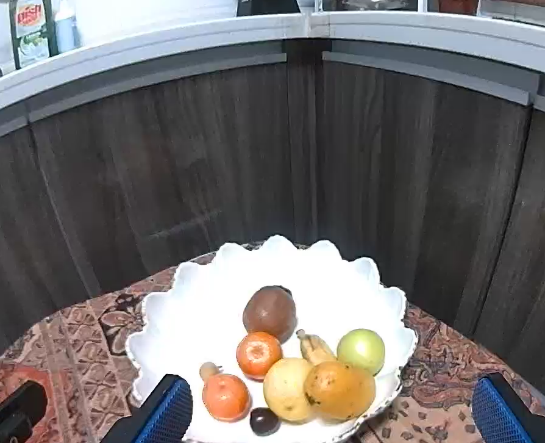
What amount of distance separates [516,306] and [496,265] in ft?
0.171

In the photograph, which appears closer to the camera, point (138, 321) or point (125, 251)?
point (138, 321)

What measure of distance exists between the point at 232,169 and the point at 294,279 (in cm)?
23.7

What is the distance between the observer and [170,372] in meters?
0.357

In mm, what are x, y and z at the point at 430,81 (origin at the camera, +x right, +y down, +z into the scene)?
(169, -162, 376)

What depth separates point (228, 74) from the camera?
1.768 ft

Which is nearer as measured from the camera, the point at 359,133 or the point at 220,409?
the point at 220,409

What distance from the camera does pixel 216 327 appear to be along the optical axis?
0.424 metres

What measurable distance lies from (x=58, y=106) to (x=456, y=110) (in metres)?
0.495

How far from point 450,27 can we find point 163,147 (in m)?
0.415

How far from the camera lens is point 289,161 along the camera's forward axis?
25.88 inches

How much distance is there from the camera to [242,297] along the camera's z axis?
45.3 centimetres

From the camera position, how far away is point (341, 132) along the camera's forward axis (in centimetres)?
56.5

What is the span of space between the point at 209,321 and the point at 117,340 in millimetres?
129

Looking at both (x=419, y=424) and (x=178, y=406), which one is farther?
(x=419, y=424)

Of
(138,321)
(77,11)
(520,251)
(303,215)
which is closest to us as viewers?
(520,251)

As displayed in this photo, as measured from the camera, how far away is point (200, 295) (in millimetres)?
439

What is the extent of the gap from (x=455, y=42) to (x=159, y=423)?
38.7 centimetres

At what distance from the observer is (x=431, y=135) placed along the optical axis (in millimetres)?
402

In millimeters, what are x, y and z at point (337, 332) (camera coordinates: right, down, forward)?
(71, 123, 402)

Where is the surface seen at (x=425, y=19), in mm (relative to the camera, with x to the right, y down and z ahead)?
(151, -221, 338)

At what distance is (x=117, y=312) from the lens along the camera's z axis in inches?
18.79

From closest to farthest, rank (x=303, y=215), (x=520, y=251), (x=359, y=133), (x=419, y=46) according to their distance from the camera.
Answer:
(x=520, y=251), (x=419, y=46), (x=359, y=133), (x=303, y=215)
